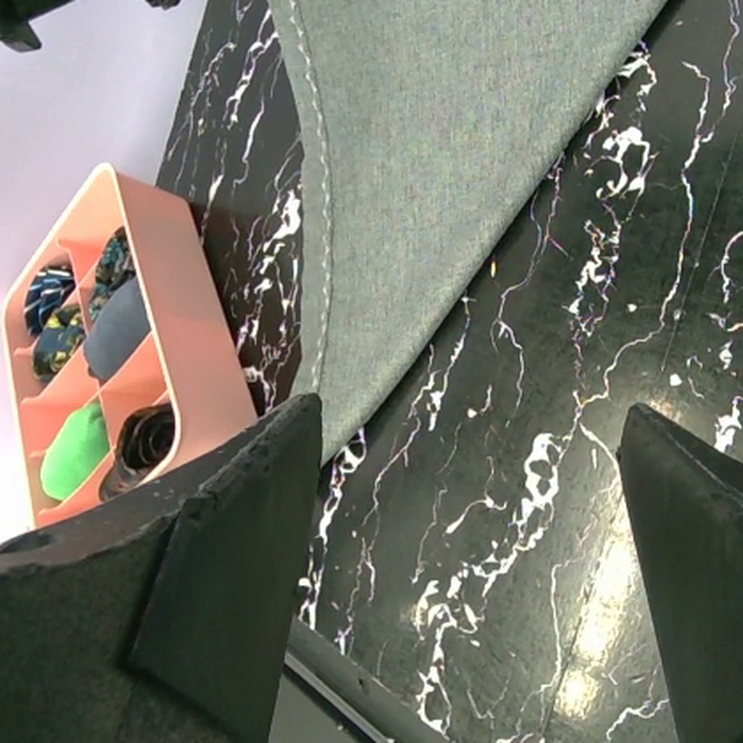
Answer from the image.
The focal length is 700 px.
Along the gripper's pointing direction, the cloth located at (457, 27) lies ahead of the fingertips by 16 inches.
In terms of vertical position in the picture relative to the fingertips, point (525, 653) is further down.
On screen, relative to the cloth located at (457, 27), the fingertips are lower.
